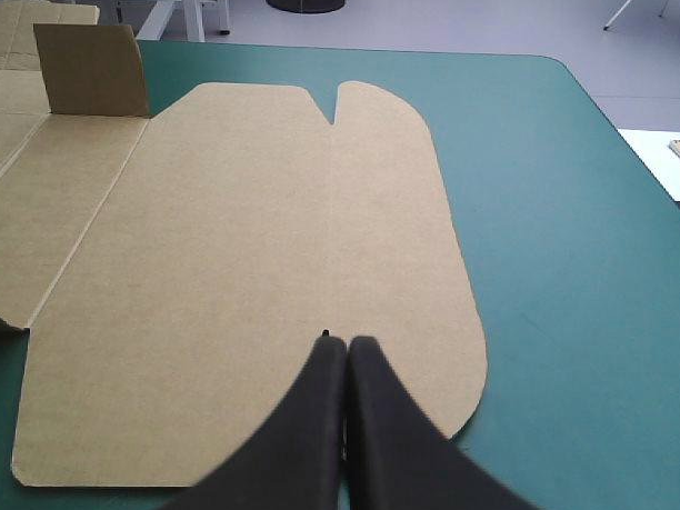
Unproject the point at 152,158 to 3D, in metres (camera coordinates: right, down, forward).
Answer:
(-0.165, -0.086, 0.483)

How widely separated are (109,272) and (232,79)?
322mm

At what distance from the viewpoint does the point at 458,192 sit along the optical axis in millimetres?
472

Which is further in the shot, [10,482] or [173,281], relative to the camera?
[173,281]

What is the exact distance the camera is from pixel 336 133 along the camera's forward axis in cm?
53.8

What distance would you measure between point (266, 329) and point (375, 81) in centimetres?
39.1

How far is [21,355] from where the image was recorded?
1.048 ft

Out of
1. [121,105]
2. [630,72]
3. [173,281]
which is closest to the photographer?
[173,281]

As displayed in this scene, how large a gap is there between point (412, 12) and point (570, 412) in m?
2.897

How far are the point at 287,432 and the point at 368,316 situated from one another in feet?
0.912

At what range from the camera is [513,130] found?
1.843 ft

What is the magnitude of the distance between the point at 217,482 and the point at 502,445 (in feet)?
0.858

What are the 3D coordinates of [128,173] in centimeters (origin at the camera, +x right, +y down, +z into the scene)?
(-17.8, -6.9, 46.2)

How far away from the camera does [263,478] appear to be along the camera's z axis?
69 mm

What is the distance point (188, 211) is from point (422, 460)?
0.382 meters

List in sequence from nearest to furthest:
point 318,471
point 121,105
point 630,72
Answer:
point 318,471, point 121,105, point 630,72

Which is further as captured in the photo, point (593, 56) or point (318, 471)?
point (593, 56)

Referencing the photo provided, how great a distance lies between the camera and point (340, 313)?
1.172 ft

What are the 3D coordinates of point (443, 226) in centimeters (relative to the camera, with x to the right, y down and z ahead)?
(8.2, -2.3, 43.4)

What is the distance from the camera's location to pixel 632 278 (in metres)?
0.403

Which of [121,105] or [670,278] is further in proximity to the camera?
[121,105]

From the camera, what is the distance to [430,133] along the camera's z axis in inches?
21.52

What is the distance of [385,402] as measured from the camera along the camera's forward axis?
0.091 meters
